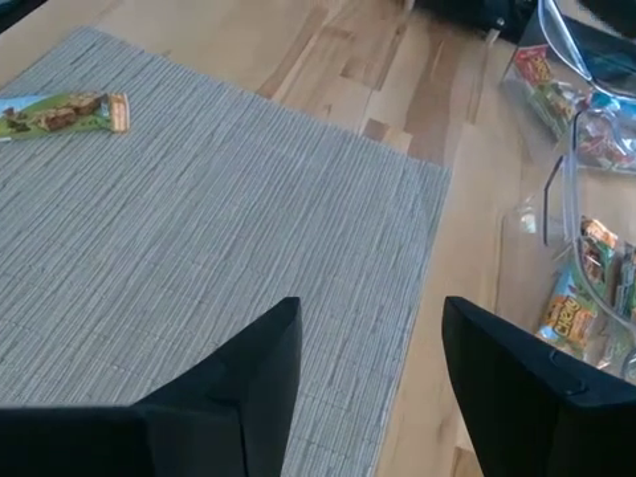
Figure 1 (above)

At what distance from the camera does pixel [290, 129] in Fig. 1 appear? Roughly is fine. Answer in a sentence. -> It's about 38 centimetres away.
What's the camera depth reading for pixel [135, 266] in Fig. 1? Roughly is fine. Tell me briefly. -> Approximately 29 centimetres.
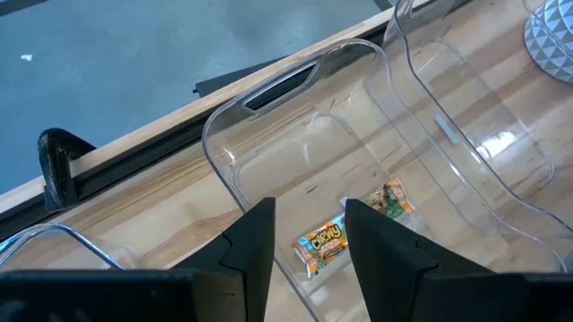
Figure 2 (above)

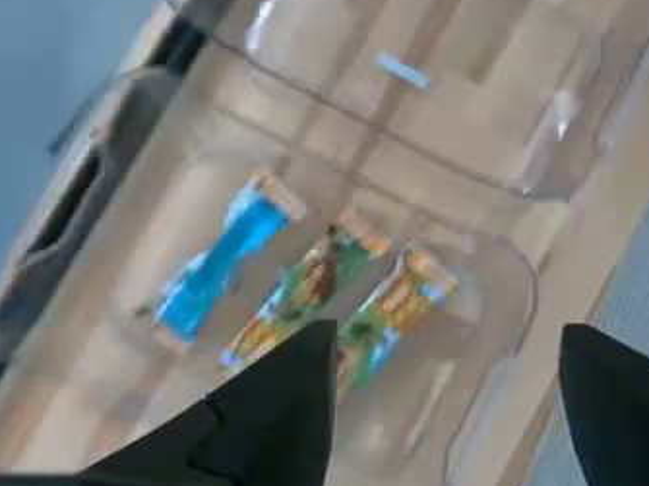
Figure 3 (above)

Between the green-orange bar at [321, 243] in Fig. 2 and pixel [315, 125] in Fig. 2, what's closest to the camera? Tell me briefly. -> Closer: the green-orange bar at [321, 243] in Fig. 2
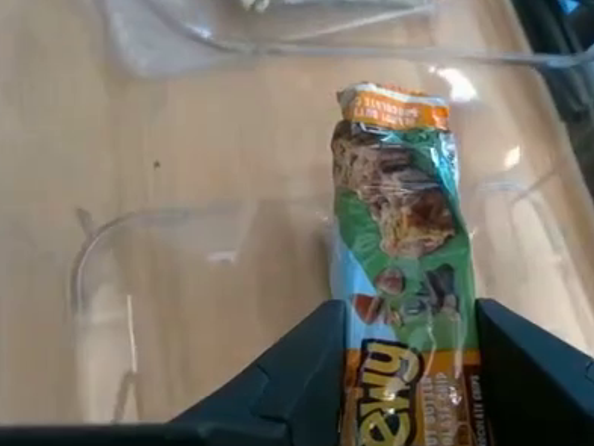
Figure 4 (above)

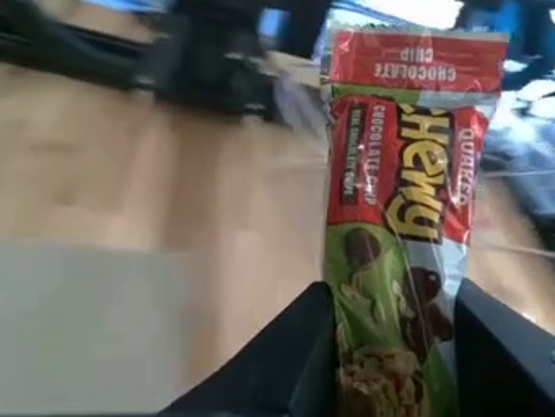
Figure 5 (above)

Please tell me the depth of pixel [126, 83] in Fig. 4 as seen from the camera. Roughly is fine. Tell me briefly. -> Estimated at 22 centimetres.
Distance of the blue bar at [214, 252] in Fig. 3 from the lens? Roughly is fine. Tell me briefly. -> 41 centimetres, roughly.
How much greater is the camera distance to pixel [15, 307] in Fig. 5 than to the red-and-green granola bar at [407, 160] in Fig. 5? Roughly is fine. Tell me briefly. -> Roughly 23 centimetres.
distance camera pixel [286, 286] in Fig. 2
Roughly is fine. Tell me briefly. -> Depth: 28 centimetres.
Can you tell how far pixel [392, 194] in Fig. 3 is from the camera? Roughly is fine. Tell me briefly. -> Around 42 centimetres.
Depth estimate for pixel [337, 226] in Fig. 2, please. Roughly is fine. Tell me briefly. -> Roughly 28 centimetres.
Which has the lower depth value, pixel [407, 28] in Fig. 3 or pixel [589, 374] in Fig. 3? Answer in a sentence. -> It's pixel [589, 374] in Fig. 3.
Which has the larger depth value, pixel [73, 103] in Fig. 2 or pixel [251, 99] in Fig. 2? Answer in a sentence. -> Pixel [73, 103] in Fig. 2, it's more distant.
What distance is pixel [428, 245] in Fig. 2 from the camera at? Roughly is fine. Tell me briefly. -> About 7 centimetres from the camera.
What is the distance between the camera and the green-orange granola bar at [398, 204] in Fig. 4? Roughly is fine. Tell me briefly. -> About 11 centimetres from the camera.
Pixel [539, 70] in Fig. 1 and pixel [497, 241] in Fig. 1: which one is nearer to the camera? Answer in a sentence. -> The closer one is pixel [497, 241] in Fig. 1.
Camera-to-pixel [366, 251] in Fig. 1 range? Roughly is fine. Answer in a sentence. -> The depth is 33 centimetres.
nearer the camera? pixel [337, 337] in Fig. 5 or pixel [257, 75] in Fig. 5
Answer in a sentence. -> Pretty sure it's pixel [337, 337] in Fig. 5.
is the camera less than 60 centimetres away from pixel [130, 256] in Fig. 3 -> yep
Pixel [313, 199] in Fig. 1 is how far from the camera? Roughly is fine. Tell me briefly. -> Maybe 34 centimetres.
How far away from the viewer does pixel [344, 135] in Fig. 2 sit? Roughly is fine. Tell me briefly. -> Around 33 centimetres.
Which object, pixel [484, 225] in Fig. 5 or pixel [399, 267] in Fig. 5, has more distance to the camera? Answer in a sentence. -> Pixel [484, 225] in Fig. 5 is further away.
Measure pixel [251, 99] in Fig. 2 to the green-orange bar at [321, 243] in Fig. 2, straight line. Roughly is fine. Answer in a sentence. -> The distance is about 17 centimetres.
